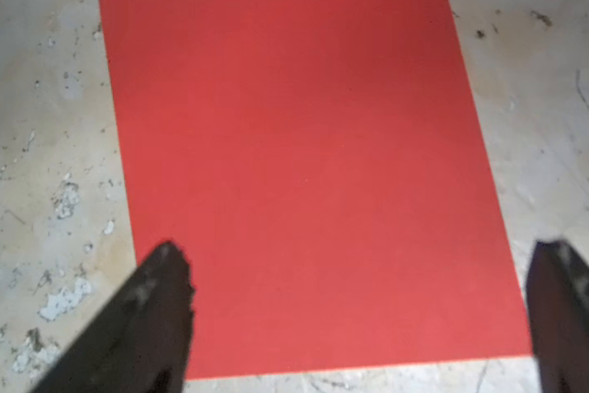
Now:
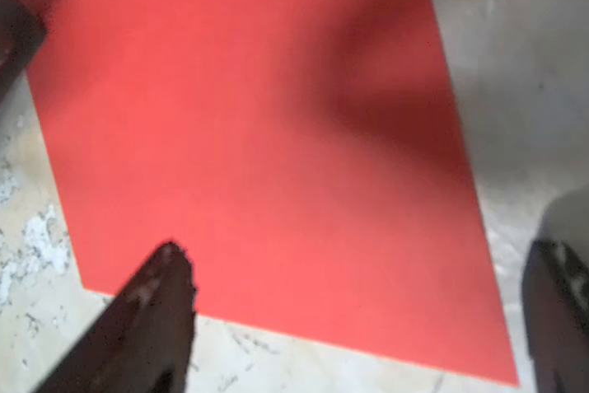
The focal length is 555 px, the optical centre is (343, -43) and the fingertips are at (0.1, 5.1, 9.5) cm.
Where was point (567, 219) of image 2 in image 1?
[562, 229]
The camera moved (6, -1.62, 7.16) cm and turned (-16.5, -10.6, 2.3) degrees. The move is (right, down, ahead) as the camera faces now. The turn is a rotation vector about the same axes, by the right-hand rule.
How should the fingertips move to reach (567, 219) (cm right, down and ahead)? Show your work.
Match in image 1: (562, 229)
Lens distortion: small
With the camera's turn undone = (562, 229) rotated by (16.5, 10.6, -2.3) degrees = (672, 56)
Shift in y = 56 - 219 = -163 px
Pixels from centre = 56 - (-43) = 99 px
Depth = (focal length * move down - pixels from centre * move ahead) / shift = (555 * (-1.62) - 99 * 7.16) / (-163) = (-899.1 - 708.84) / (-163) = -1607.94 / (-163) = 9.9 cm
Right of the camera: about 4.0 cm
Down from the camera: about 4.4 cm
From the fingertips = (right, down, depth) - fingertips = (4.0, 4.4, 9.9) - (0.1, 5.1, 9.5) = (3.9, -0.7, 0.4) cm
Would the fingertips close on that exact spot? maybe
